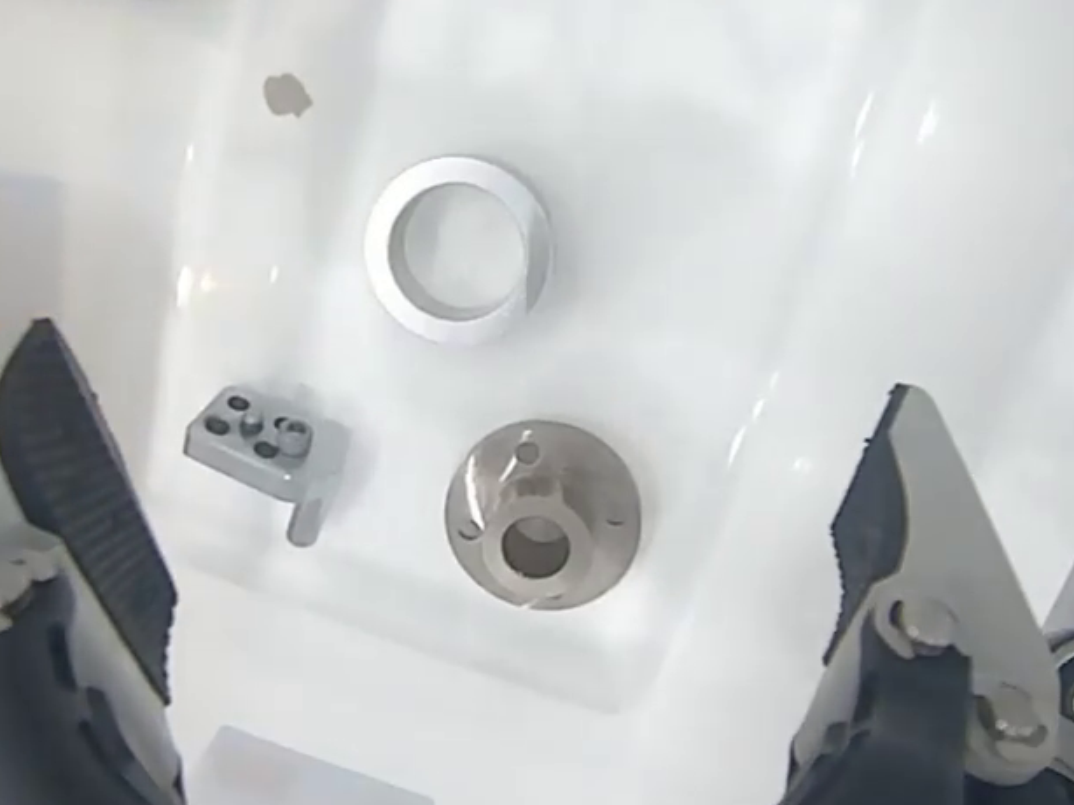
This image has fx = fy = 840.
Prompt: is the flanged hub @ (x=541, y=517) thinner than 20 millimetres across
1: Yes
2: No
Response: 2

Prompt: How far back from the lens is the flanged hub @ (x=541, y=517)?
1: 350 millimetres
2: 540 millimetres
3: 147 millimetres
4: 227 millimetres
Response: 4

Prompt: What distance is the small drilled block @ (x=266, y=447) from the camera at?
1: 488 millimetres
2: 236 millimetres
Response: 2

